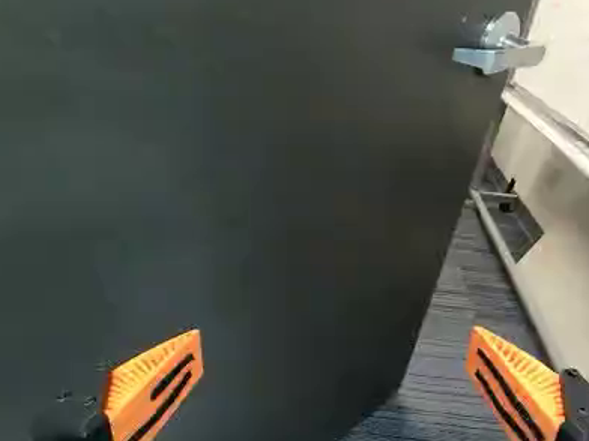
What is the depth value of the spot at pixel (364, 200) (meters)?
The range from the camera to the spot at pixel (364, 200) is 0.570 m.
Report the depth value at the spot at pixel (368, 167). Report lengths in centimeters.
The distance between the lens and the spot at pixel (368, 167) is 54.0 cm.
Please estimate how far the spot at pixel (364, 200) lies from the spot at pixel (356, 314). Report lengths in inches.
Between the spot at pixel (364, 200) and the spot at pixel (356, 314), the distance is 10.5 in.
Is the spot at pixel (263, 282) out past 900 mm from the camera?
no
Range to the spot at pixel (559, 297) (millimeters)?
Looking through the camera, the spot at pixel (559, 297) is about 1236 mm away.
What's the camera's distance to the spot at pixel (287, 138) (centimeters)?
Looking through the camera, the spot at pixel (287, 138) is about 44.9 cm away.
